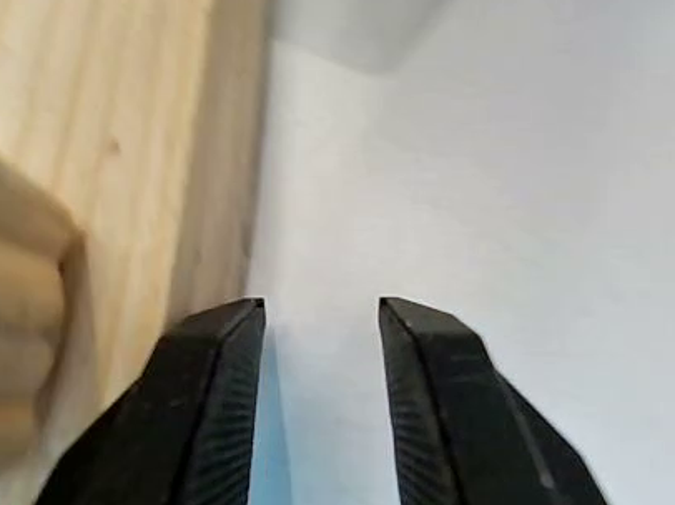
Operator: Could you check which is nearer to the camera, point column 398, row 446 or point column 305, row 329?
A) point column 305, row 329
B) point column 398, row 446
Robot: B
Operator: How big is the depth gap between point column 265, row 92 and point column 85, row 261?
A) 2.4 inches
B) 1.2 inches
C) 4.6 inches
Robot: A
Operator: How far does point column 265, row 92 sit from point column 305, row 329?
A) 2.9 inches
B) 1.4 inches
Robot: A
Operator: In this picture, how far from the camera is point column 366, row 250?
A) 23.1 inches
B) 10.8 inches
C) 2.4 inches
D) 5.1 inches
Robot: D
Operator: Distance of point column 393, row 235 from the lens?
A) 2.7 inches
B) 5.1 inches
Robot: B
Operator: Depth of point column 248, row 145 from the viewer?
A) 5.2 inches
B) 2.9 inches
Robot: A
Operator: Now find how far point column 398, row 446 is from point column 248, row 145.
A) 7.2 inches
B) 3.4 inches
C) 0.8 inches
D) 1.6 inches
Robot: B
